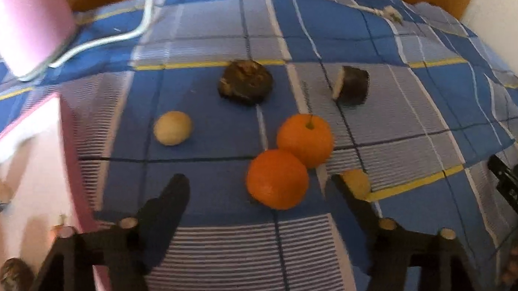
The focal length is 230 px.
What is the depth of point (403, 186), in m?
0.16
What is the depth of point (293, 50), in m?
0.25
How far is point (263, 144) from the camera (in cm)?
18.0
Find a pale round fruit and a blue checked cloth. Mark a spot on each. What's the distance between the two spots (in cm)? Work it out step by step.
Pale round fruit: pixel (172, 127), depth ≈ 16.1 cm
Blue checked cloth: pixel (244, 269), depth ≈ 11.9 cm
Gap in the image plane ≈ 10.3 cm
Depth gap = 16.1 - 11.9 = 4.2 cm
Distance = √(gap in the image plane² + depth gap²) = √(10.3² + 4.2²) = 11.1 cm
